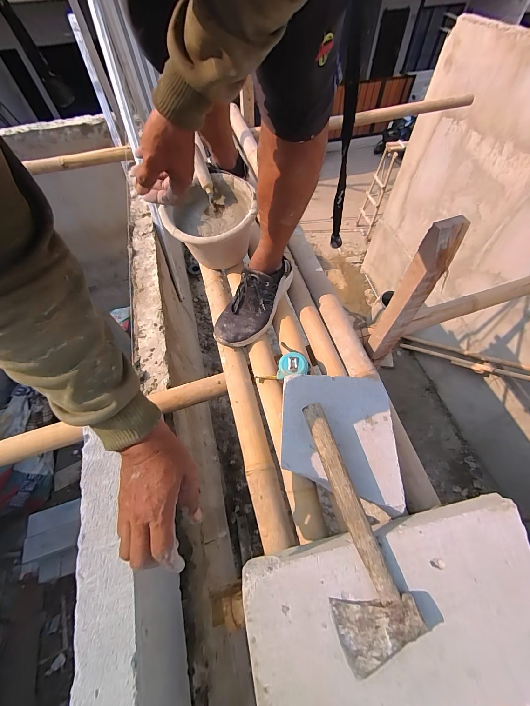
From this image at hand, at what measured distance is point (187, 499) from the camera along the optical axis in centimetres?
36.7

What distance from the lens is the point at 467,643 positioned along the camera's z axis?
0.39 metres

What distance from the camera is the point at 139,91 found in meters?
1.37

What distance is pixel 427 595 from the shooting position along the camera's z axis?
0.41m

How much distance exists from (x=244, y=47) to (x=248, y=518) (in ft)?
4.22

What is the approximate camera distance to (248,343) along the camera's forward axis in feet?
2.23

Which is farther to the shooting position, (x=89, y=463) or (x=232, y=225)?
(x=232, y=225)

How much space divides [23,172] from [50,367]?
17.9 cm

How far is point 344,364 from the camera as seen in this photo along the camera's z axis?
670 mm

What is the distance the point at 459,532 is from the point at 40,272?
0.62m

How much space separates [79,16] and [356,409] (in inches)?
77.90

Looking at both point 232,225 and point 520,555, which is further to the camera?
point 232,225

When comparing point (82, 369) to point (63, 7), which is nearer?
point (82, 369)

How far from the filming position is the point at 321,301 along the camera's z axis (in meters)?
0.75

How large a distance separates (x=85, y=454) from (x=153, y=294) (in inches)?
23.35

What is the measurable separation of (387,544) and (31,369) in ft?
1.65

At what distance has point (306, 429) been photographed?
0.52 meters

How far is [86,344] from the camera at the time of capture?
0.993 ft

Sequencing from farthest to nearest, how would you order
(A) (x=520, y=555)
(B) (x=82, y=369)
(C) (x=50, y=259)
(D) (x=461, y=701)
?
(A) (x=520, y=555) → (D) (x=461, y=701) → (B) (x=82, y=369) → (C) (x=50, y=259)

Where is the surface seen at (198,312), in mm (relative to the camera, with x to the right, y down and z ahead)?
(-378, -243, 1628)

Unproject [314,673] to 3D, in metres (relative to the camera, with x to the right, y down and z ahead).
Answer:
(0.064, 0.402, 0.384)

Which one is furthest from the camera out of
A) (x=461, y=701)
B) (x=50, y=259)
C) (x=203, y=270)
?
(x=203, y=270)

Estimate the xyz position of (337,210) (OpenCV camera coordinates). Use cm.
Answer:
(6.0, -11.9, 22.5)
